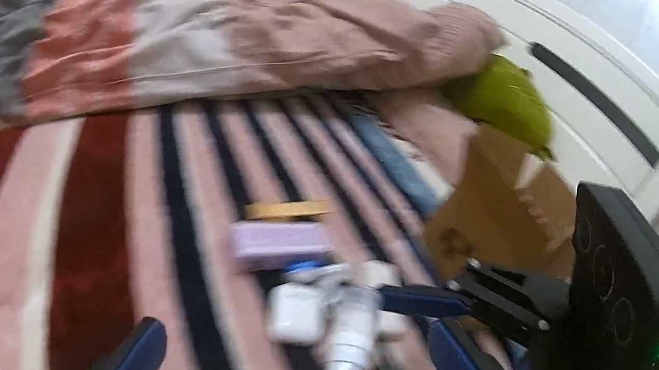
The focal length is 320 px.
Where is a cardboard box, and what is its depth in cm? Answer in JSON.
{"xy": [510, 212], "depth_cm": 25.7}
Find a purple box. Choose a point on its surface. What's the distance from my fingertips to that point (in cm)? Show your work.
Where the fingertips would meet: at (297, 310), depth: about 13.1 cm
Purple box: at (263, 245), depth: about 27.0 cm
Ahead = object depth - fingertip depth = 27.0 - 13.1 = 13.9 cm
Right of the fingertips: about -2.9 cm
Down from the fingertips: about -2.0 cm
Total distance = sqrt(ahead^2 + right^2 + down^2) = sqrt(13.9^2 + (-2.9)^2 + (-2.0)^2) = 14.3 cm
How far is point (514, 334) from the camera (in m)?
0.144
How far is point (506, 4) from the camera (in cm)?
70.1
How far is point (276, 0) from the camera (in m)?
0.507
